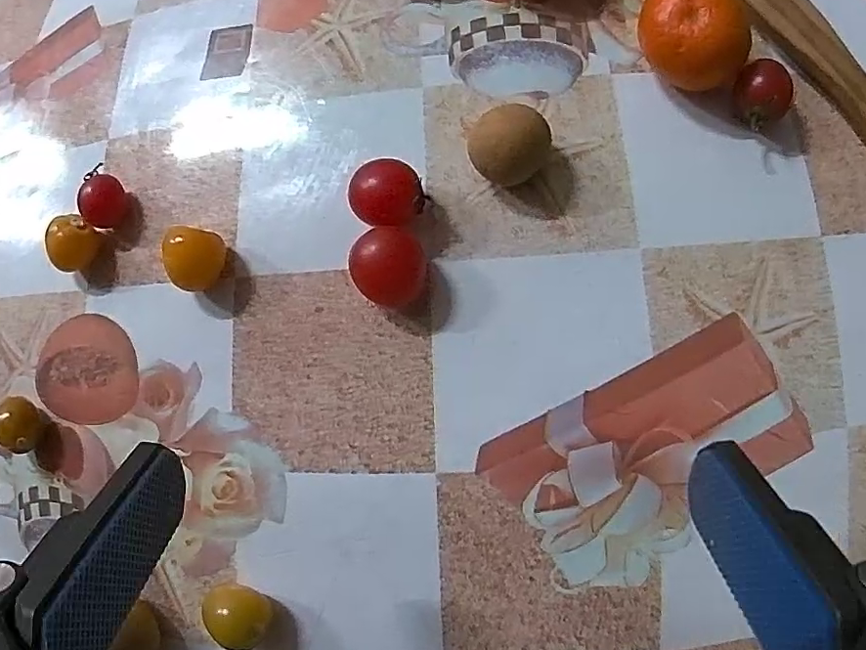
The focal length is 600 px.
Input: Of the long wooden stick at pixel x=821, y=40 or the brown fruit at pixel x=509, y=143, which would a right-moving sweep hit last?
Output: the long wooden stick
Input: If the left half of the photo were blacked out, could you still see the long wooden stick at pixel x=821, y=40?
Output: yes
